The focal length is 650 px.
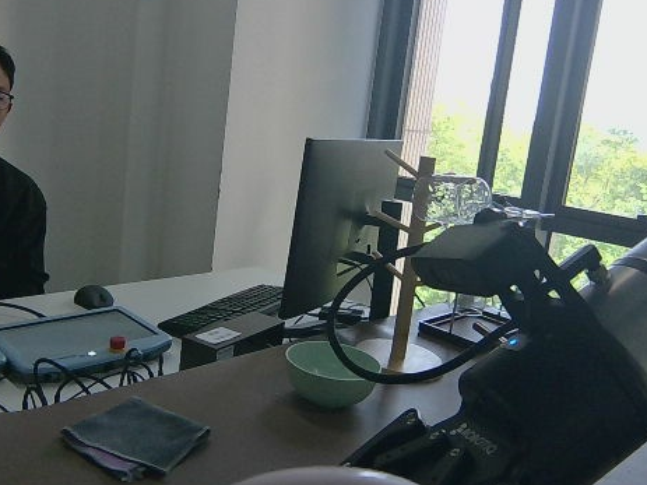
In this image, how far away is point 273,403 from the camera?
2.872 feet

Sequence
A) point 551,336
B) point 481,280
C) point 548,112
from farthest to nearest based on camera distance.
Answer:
point 548,112 → point 551,336 → point 481,280

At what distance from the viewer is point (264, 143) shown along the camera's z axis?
8.925ft

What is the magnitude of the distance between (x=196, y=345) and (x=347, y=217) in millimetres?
378

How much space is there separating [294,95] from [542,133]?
41.81 inches

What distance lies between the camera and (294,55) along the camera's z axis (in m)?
2.76

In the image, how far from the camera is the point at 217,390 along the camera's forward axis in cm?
88.7

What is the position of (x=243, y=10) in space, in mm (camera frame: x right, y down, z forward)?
(-306, -892, 2467)

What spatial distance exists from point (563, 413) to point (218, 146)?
2.33 metres

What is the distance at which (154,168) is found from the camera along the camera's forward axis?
2750 mm

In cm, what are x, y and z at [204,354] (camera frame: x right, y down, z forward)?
(-21.1, 19.9, 114.6)

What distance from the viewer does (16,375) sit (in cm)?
105.0

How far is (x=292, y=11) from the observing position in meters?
2.70

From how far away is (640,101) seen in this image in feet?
8.58

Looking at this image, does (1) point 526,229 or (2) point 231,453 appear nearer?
(1) point 526,229

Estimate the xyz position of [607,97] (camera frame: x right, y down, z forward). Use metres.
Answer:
(1.133, -0.584, 2.680)

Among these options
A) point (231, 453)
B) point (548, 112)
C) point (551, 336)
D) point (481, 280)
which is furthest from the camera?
point (548, 112)

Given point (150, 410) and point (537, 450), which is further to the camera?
point (150, 410)

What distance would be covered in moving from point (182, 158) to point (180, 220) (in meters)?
0.26

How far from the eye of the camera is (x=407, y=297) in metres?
1.06

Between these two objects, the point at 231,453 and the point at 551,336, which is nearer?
the point at 551,336

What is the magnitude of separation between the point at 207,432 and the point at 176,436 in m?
0.04

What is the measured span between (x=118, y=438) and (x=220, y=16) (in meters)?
2.08
